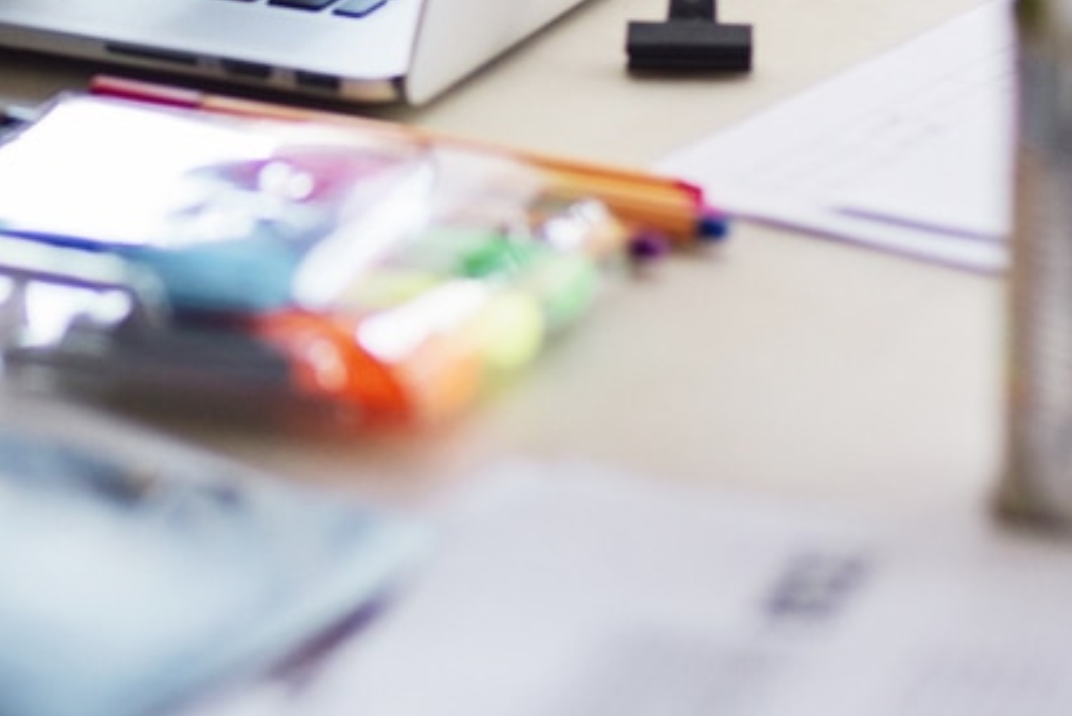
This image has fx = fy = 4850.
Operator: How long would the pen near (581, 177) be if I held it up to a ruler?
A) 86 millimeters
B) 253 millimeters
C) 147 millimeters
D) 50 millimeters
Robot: C) 147 millimeters
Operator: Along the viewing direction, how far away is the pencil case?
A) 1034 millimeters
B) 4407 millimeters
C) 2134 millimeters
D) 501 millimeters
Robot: A) 1034 millimeters
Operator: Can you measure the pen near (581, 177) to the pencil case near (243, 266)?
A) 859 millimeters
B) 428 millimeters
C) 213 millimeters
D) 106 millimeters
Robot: D) 106 millimeters
